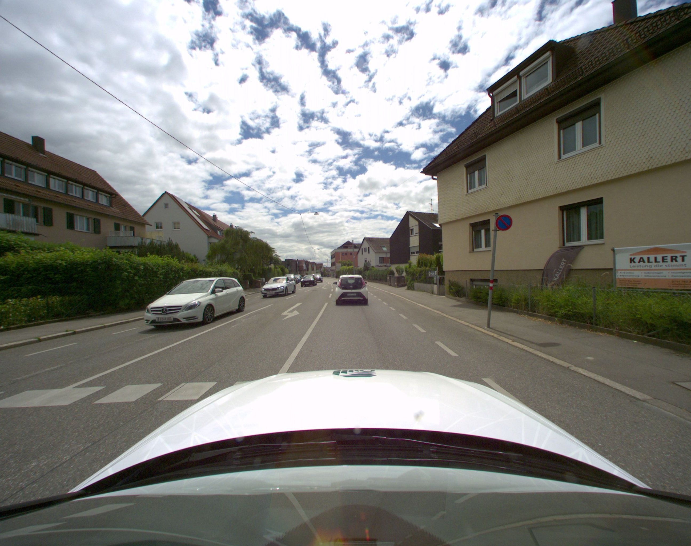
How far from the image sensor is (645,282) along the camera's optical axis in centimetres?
616

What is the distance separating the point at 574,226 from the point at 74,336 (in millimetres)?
16238

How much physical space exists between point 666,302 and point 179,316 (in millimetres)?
11522

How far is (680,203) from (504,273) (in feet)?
16.7

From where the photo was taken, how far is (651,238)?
6.93 metres

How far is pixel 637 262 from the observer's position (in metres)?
6.27

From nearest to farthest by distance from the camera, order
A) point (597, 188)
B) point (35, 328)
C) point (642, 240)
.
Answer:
1. point (642, 240)
2. point (597, 188)
3. point (35, 328)

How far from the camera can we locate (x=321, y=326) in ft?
23.9

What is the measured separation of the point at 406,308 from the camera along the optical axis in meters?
11.1

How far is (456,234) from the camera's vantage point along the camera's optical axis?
42.6ft

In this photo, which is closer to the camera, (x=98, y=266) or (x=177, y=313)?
(x=177, y=313)

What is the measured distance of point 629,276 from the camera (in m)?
6.41

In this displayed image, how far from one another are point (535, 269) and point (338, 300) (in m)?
8.07

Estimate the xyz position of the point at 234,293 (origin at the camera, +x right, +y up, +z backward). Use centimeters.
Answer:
(-473, -90, -1058)

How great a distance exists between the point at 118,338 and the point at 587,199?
14.3 meters

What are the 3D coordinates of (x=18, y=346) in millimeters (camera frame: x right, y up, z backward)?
(-8423, -1890, -6565)

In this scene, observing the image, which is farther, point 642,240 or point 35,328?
point 35,328

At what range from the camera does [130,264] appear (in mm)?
12026

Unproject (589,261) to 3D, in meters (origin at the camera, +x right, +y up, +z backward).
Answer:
(7.56, 0.32, -8.18)

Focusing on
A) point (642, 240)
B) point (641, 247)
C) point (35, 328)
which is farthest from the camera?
point (35, 328)

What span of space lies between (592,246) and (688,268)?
2.68 metres

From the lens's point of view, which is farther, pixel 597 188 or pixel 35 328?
pixel 35 328

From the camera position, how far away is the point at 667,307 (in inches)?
175
